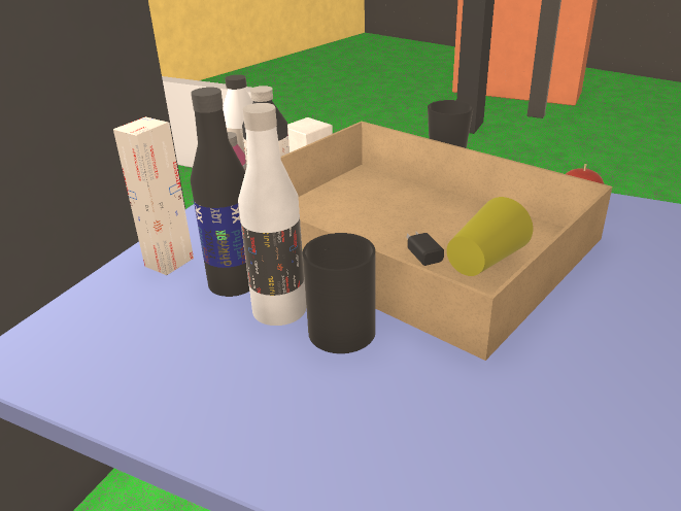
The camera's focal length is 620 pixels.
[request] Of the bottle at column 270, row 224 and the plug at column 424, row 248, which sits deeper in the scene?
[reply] The plug
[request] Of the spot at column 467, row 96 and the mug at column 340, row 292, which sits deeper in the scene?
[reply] The spot at column 467, row 96
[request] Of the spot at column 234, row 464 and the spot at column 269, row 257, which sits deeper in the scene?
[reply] The spot at column 269, row 257
